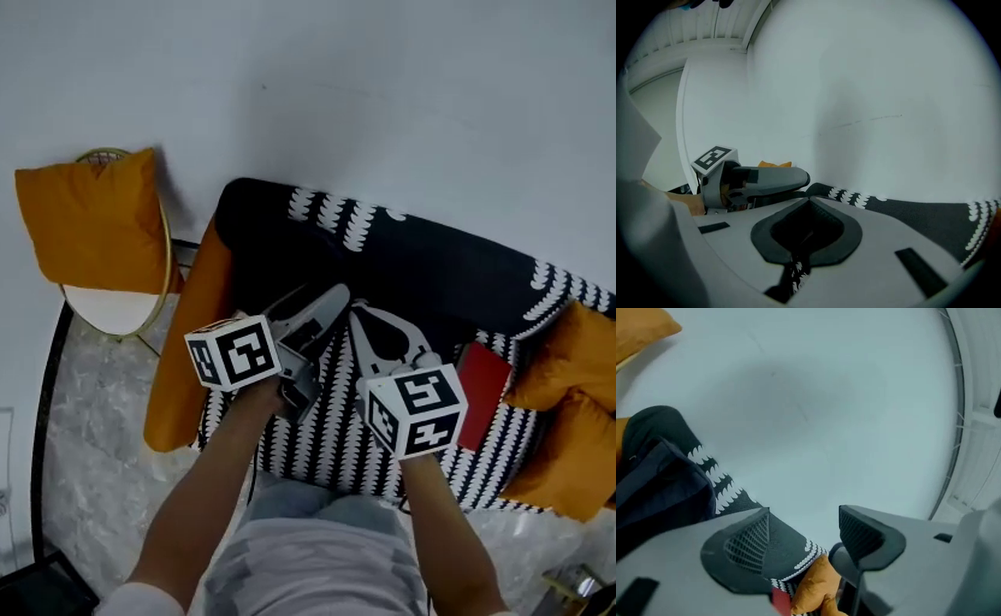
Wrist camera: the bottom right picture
Under 82 cm from the camera, pixel column 825, row 433? yes
Pixel column 711, row 406 and pixel column 843, row 388: which is further from the camera? pixel column 843, row 388
Using depth, how far is pixel column 843, row 388 from pixel column 867, row 367? 13.8 cm
Pixel column 740, row 505 to pixel column 839, row 356, how far? 56.1 cm
Give me the depth of pixel column 740, row 505. 32.2 cm
How far is pixel column 773, row 442 from me, looking through this camera? 33.1 cm
Has pixel column 867, row 367 got more than 60 cm of space between it and the camera? no
Tell me the distance from the viewpoint to pixel column 839, row 356. 27.9 cm
